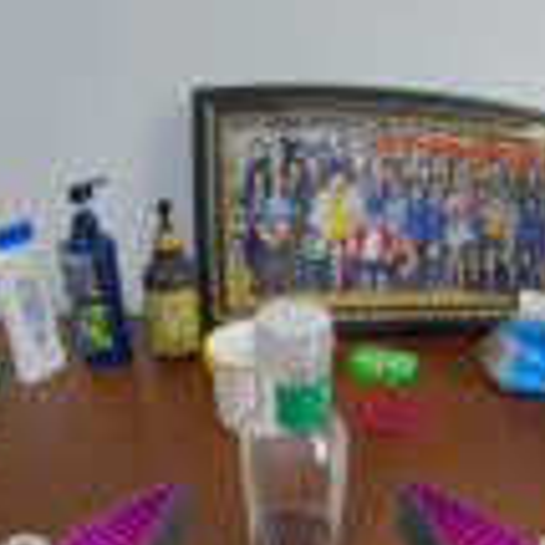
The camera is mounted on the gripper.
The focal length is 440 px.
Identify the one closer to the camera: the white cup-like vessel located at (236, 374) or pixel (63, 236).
white cup-like vessel located at (236, 374)
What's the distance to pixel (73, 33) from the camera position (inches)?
22.5
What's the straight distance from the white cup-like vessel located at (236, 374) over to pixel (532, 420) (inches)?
13.0
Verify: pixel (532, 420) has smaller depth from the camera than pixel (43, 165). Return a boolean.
true
